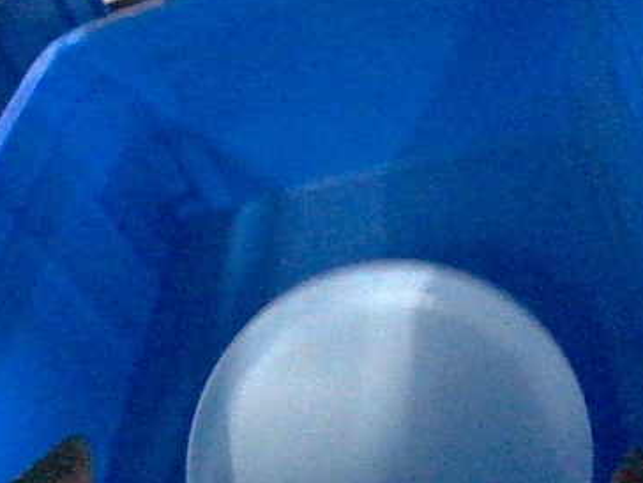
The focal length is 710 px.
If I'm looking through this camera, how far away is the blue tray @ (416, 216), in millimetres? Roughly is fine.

approx. 474 millimetres

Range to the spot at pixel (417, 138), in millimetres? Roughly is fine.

approx. 490 millimetres

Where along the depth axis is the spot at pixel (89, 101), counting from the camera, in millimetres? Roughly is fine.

approx. 458 millimetres

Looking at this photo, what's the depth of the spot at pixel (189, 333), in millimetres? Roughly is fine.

approx. 471 millimetres

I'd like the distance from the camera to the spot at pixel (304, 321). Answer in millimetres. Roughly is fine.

approx. 410 millimetres

